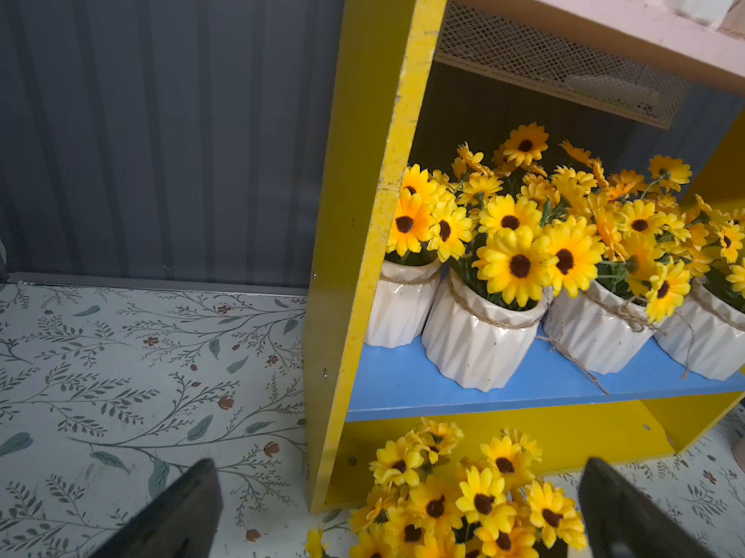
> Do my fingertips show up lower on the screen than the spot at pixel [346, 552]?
no
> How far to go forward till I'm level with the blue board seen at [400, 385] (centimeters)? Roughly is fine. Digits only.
16
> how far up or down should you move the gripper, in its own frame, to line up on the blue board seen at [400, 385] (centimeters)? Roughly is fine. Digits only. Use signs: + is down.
13
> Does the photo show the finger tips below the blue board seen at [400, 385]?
yes
